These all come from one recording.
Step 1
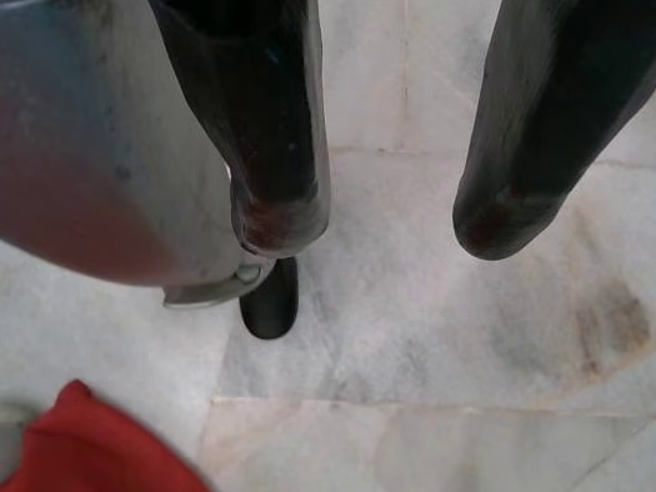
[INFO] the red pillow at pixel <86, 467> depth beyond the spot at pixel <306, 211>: 411 mm
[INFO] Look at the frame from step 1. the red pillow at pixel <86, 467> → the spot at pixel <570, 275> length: 585 mm
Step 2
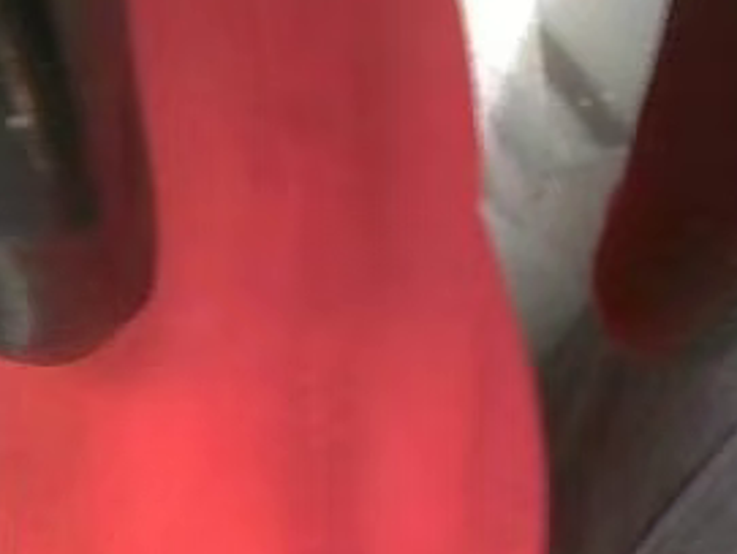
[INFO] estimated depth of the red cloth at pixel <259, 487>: 110 mm
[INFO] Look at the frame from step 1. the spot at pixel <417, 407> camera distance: 588 mm
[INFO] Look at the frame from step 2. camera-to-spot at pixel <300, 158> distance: 111 mm
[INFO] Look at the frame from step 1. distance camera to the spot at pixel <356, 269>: 607 mm
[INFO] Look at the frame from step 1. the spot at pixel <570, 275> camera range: 607 mm
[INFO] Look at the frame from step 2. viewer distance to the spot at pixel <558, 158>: 745 mm
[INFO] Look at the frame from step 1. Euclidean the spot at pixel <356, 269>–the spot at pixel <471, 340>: 166 mm
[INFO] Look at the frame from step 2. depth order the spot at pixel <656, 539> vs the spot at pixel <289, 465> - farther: the spot at pixel <656, 539>
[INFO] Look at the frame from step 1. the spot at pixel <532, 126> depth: 61 mm
